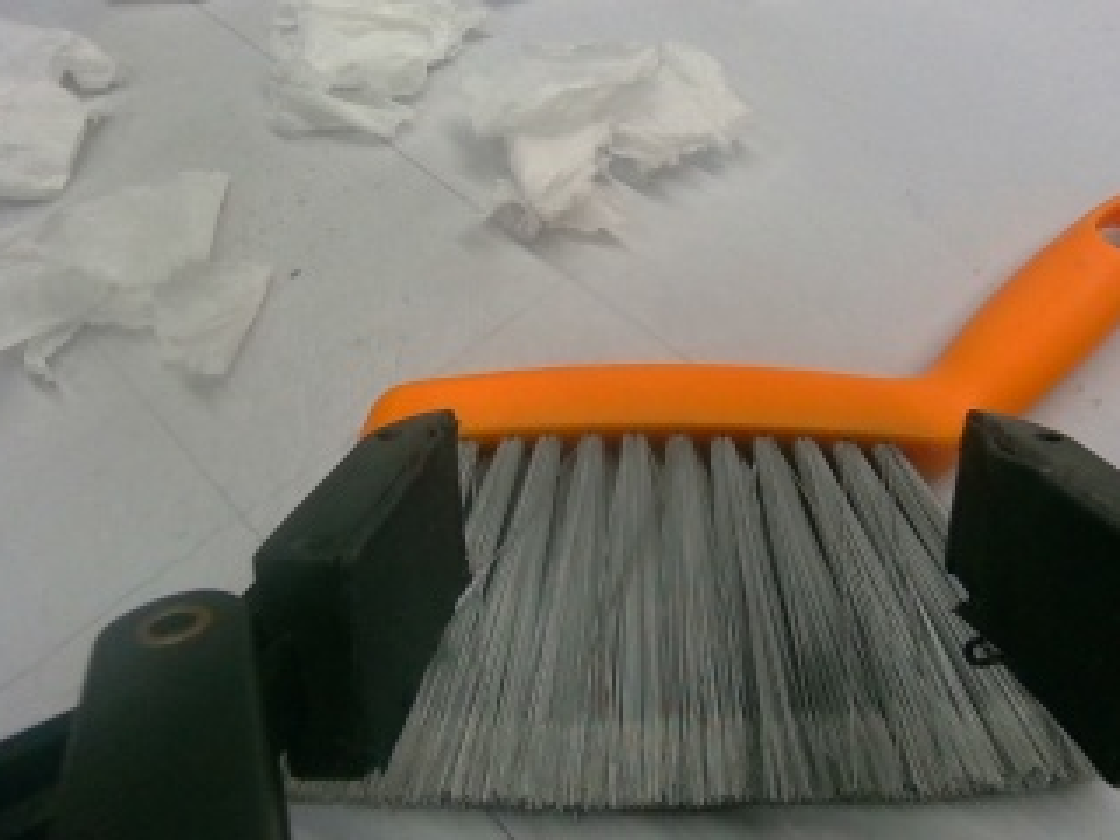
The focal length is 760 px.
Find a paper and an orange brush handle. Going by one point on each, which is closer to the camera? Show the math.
Paper: at (596, 103), depth ≈ 20.3 cm
Orange brush handle: at (1076, 288), depth ≈ 17.0 cm
Comparison: 17.0 < 20.3
Closer to the camera: orange brush handle
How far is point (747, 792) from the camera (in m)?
0.10
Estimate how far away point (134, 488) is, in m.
0.15
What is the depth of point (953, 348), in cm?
16.8
